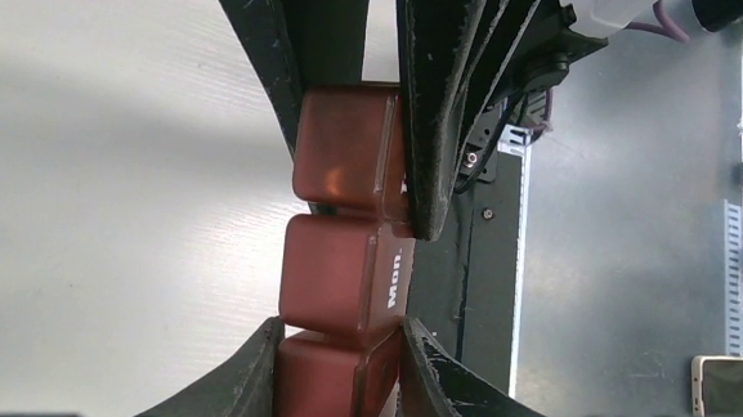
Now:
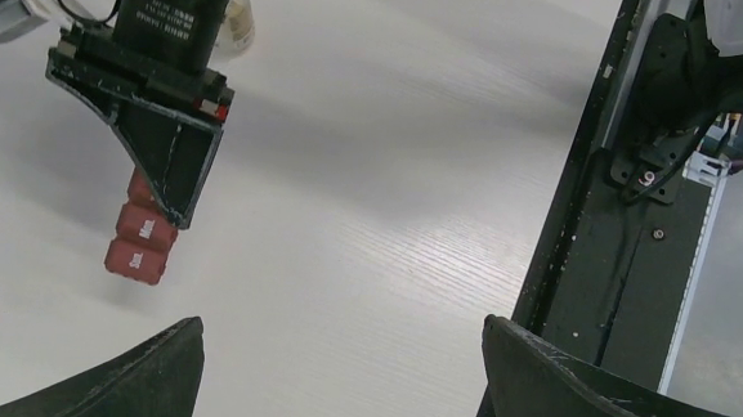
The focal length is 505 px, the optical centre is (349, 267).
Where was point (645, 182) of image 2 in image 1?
[469, 164]
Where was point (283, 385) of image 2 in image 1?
out of view
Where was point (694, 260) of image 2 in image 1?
[519, 231]
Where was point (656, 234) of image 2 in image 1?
[486, 215]
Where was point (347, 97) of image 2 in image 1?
[128, 114]
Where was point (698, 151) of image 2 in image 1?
[507, 123]
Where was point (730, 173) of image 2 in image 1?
[533, 139]
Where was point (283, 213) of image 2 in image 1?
[79, 285]
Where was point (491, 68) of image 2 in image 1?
hidden
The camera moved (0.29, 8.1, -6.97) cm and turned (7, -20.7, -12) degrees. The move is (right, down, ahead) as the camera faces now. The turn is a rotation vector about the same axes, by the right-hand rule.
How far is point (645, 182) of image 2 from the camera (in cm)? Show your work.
In image 1: (469, 164)
Lens distortion: small
Without the rotation = (469, 164) rotated by (-7, 20.7, 12) degrees = (702, 267)
Parallax in y = 267 - 182 = 85 px
Pixels from centre = 267 - 267 = 0 px
Depth = (focal length * move down - pixels from centre * move ahead) / parallax = (505 * 8.1 - 0 * (-6.97)) / 85 = (4090.5 - 0) / 85 = 4090.5 / 85 = 48.1 cm
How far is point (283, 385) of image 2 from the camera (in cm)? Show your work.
In image 1: out of view, so can't triangulate
Depth ≈ 43.0 cm
